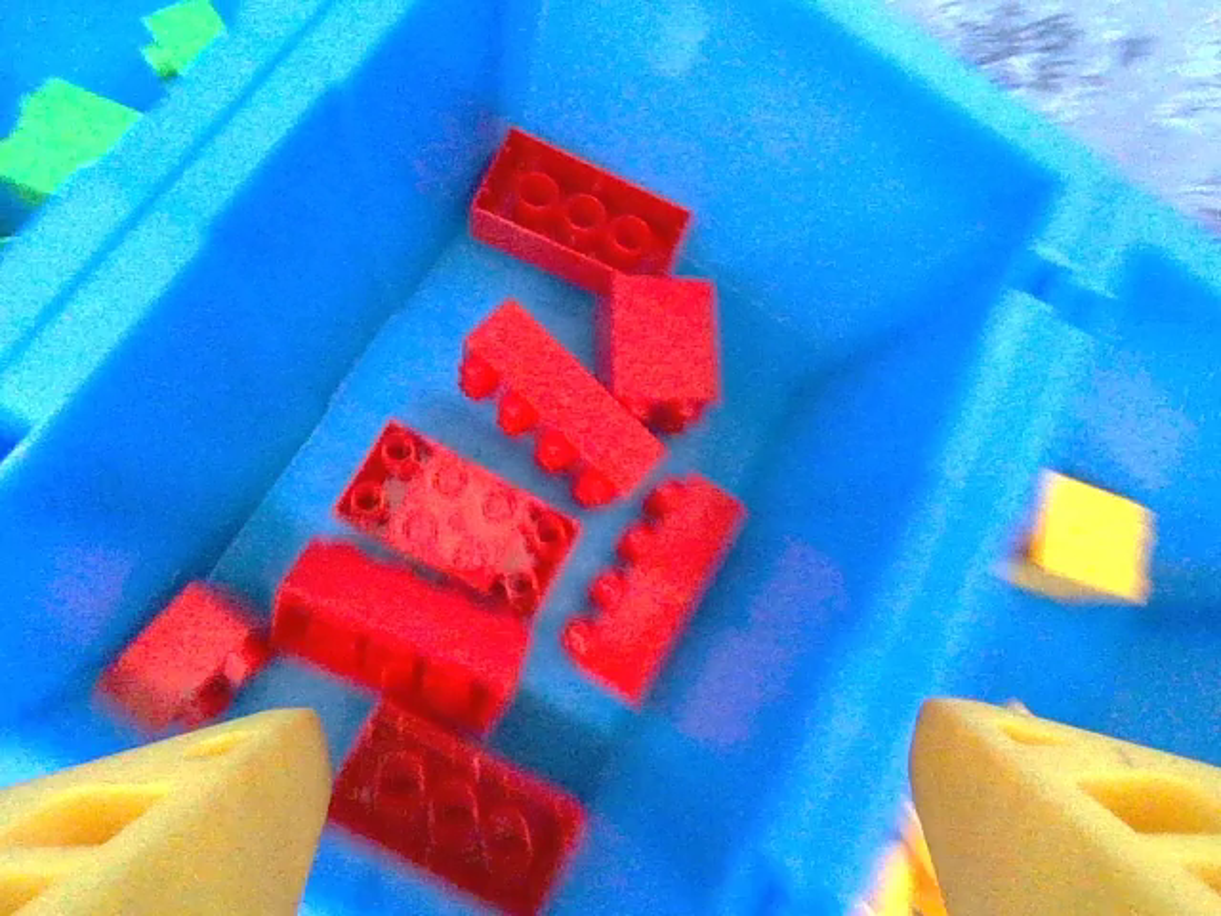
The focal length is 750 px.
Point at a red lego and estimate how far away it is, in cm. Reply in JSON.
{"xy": [558, 210], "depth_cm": 23.6}
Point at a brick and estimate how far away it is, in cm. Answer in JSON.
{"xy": [592, 437], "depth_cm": 21.1}
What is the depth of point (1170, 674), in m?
0.241
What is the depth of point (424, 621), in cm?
18.7
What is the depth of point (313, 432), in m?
0.224
